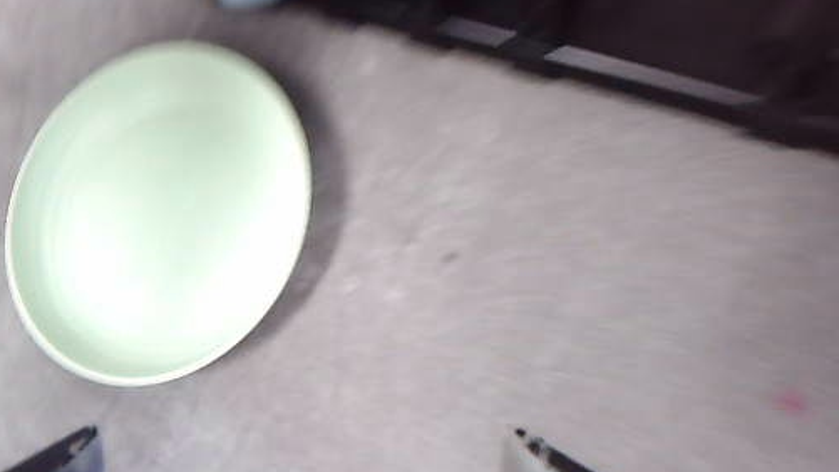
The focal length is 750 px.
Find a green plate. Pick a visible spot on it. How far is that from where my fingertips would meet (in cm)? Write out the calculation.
Where the fingertips would meet: pixel (315, 446), depth ≈ 13.4 cm
Green plate: pixel (161, 211), depth ≈ 45.1 cm
Ahead = object depth - fingertip depth = 45.1 - 13.4 = 31.7 cm
Right of the fingertips ≈ -9.2 cm
Down from the fingertips ≈ -7.9 cm
Total distance = sqrt(ahead^2 + right^2 + down^2) = sqrt(31.7^2 + (-9.2)^2 + (-7.9)^2) = 33.9 cm
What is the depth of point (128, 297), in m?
0.448
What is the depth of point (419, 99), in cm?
40.4
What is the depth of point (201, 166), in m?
0.446
